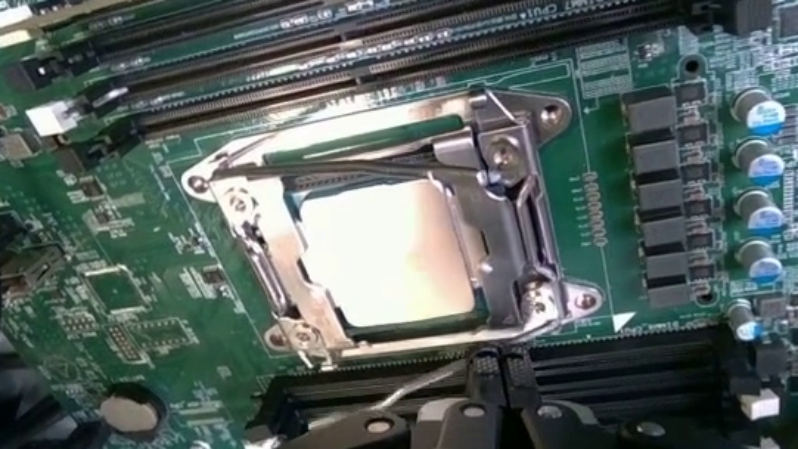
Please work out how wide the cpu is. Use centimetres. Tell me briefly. Maybe 4.4 centimetres.
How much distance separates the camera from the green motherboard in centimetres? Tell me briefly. About 18.2 centimetres.
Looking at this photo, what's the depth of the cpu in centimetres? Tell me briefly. About 15.1 centimetres.
